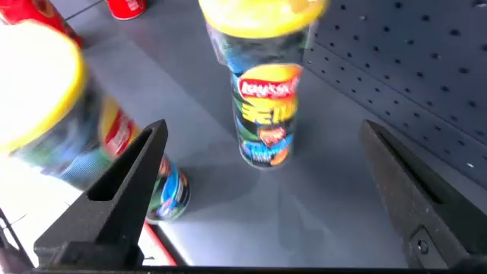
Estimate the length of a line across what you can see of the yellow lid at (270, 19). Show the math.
Real size ≈ 5.5 cm
Edges: (206, 19), (314, 19)
Apparent size = 314 - 206 = 108 px
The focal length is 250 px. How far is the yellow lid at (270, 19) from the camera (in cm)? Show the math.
Depth = focal length × real size / apparent size = 250 × 5.5 / 108 = 12.7 cm
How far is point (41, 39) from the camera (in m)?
0.12
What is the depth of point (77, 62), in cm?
11.8
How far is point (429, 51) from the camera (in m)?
0.23
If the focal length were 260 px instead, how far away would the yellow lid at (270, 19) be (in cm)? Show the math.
Depth = focal length × real size / apparent size = 260 × 5.5 / 108 = 13.2 cm
